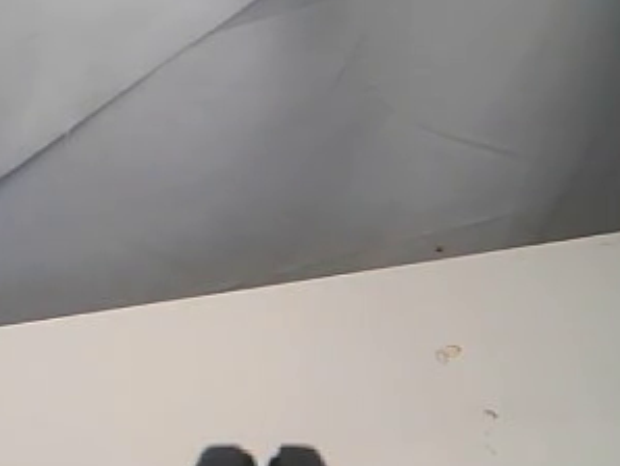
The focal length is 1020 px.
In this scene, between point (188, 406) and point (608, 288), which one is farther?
point (608, 288)

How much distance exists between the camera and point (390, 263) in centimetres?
100.2

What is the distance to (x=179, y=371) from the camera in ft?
2.026

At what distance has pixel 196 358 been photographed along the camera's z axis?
62.9 centimetres

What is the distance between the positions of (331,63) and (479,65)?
0.427 feet

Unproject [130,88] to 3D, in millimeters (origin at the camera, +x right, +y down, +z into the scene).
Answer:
(-163, -131, 928)

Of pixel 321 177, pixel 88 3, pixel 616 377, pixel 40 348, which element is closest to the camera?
pixel 616 377

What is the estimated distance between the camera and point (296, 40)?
917 millimetres

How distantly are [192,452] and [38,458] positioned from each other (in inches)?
3.53

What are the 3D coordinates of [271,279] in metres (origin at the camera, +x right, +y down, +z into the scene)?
(-0.038, 0.046, 1.005)

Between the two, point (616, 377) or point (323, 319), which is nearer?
point (616, 377)

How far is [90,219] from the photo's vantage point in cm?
97.6

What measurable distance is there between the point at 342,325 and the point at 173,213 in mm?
378

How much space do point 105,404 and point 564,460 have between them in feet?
0.870

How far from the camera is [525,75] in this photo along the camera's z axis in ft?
3.061

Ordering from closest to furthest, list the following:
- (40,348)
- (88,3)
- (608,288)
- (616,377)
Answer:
(616,377) < (608,288) < (40,348) < (88,3)

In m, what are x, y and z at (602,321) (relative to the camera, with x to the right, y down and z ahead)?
(0.164, 0.050, 0.590)

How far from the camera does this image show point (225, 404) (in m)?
0.573

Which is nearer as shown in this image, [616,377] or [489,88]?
[616,377]

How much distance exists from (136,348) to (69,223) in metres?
0.355

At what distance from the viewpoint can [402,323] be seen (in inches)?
24.72

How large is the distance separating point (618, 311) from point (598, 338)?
0.105 ft

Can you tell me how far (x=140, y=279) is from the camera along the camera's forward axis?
1001 millimetres
